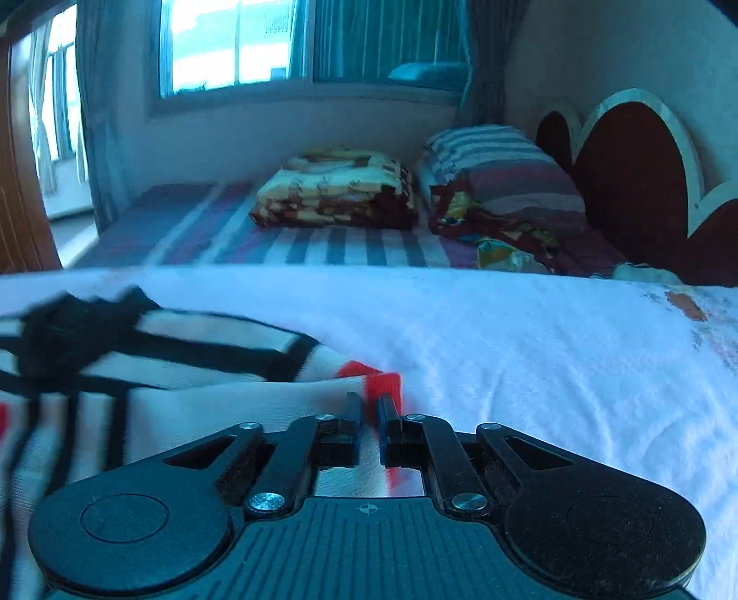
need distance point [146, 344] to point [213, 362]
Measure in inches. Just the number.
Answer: 2.0
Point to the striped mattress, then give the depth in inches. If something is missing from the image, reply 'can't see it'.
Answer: [323, 240], 36.8 inches
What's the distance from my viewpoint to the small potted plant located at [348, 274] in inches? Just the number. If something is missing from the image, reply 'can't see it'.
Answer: can't see it
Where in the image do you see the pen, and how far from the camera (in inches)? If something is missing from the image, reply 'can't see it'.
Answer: can't see it
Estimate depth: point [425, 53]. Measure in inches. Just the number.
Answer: 51.8
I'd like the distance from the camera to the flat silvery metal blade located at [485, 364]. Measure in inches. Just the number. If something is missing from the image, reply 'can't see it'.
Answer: can't see it
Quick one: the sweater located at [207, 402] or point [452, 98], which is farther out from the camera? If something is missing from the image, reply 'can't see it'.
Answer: point [452, 98]
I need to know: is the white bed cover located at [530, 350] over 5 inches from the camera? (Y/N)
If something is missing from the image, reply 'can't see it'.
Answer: Y
